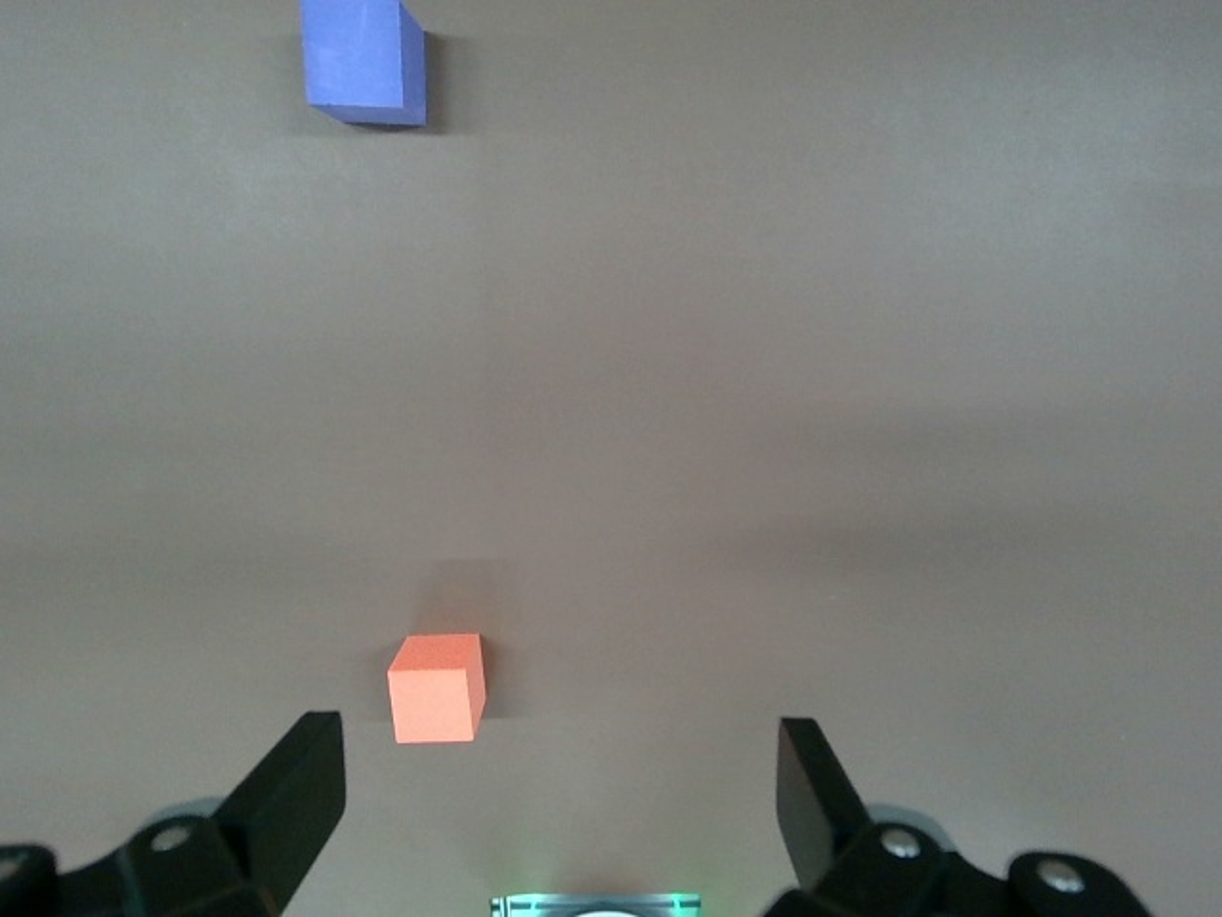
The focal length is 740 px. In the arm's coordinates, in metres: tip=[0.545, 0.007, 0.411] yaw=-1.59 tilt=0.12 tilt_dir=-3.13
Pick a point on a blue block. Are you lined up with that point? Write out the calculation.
Blue block: pixel (363, 46)
Spot straight below the gripper: (593, 413)
Error right in the image: about -0.133 m
Error up in the image: about 0.238 m
Image right, in the arm's axes = (cos(yaw), sin(yaw)) = (cos(-1.59), sin(-1.59)) = (-0.019, -1.000)
Image up, in the arm's axes = (-sin(yaw), cos(yaw)) = (1.000, -0.019)
Move = error right * image right + error up * image up = -0.133 * (-0.019, -1.000) + 0.238 * (1.000, -0.019) = (0.241, 0.128) m
Target = tip + move = (0.545, 0.007) + (0.241, 0.128) = (0.786, 0.135) m
Length of the move = sqrt(0.241^2 + 0.128^2) = 0.273 m
Lined up (within 0.02 m)? 0.273 >= 0.02, so no
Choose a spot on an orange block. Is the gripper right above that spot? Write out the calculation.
Orange block: pixel (434, 677)
Spot straight below the gripper: (593, 413)
Error right in the image: about -0.124 m
Error up in the image: about -0.190 m
Image right, in the arm's axes = (cos(yaw), sin(yaw)) = (cos(-1.59), sin(-1.59)) = (-0.019, -1.000)
Image up, in the arm's axes = (-sin(yaw), cos(yaw)) = (1.000, -0.019)
Move = error right * image right + error up * image up = -0.124 * (-0.019, -1.000) + (-0.190) * (1.000, -0.019) = (-0.188, 0.128) m
Target = tip + move = (0.545, 0.007) + (-0.188, 0.128) = (0.357, 0.135) m
Length of the move = sqrt((-0.188)^2 + 0.128^2) = 0.227 m
Lined up (within 0.02 m)? 0.227 >= 0.02, so no
